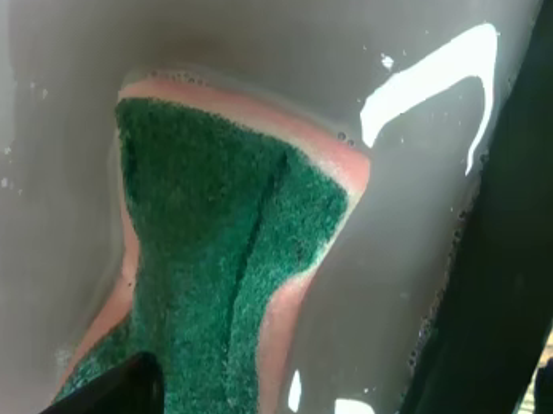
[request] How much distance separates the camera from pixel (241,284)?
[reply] 10.5 cm
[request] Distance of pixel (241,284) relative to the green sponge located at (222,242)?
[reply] 0.9 cm
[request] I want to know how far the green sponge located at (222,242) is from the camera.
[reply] 10.3 cm
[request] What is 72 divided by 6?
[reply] 12
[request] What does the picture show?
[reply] A green and pink sponge, narrow in the middle, lies on a wet grey surface with a dark edge to the right.
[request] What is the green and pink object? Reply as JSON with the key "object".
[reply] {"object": "sponge"}
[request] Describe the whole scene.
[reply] A sponge with a green scouring face and a pink border rests on a wet, shiny grey surface, with small bubbles around it. Bright white reflections show at the upper right and along the bottom. A dark band runs along the right side, and a dark tip, probably part of the gripper, pokes in at the lower left.
